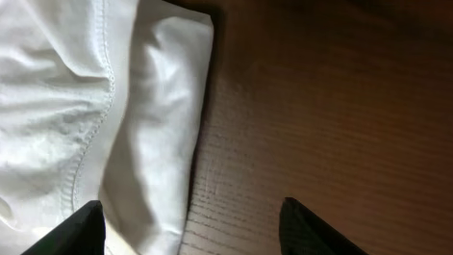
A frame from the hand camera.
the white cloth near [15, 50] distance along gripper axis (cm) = 10
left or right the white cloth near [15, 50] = left
